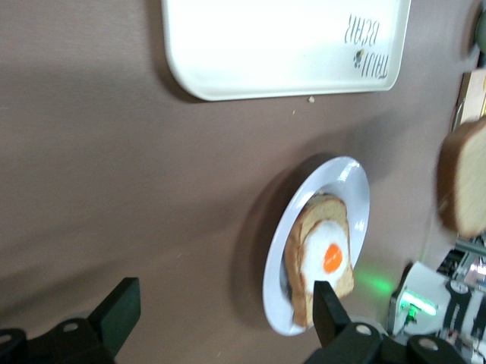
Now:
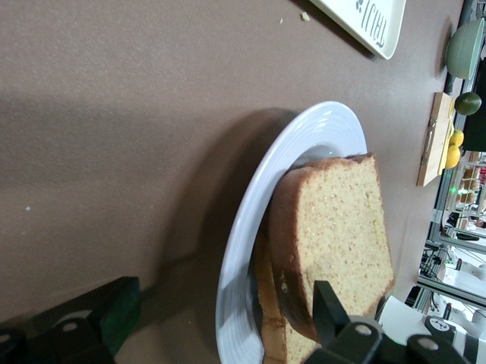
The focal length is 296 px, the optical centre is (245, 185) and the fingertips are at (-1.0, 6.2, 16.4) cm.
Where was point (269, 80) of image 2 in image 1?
[291, 150]
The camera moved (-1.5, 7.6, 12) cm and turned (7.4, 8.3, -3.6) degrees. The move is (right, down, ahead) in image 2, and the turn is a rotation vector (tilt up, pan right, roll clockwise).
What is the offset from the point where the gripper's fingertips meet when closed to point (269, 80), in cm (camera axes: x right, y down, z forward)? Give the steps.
Same point in image 1: (291, 150)
Lens distortion: small
Corrected for the turn = (291, 150) rotated by (-7.4, -8.3, 3.6) degrees = (248, 190)
Disparity in y = 190 - 80 = 110 px
Pixels from centre = 190 - 185 = 5 px
Depth = (focal length × move down - pixels from centre × move ahead) / disparity = (296 × 7.6 - 5 × 12) / 110 = (2249.6 - 60) / 110 = 2189.6 / 110 = 19.9 cm
Right of the camera = (x - centre x) × depth / focal length = (269 - 245) × 19.9 / 296 = 1.6 cm
Down from the camera = (y - centre y) × depth / focal length = (80 - 185) × 19.9 / 296 = -7.1 cm
Offset = (right, down, depth) - fingertips = (1.6, -7.1, 19.9) - (-1.0, 6.2, 16.4) = (2.6, -13.3, 3.5) cm
Between the fingers? no
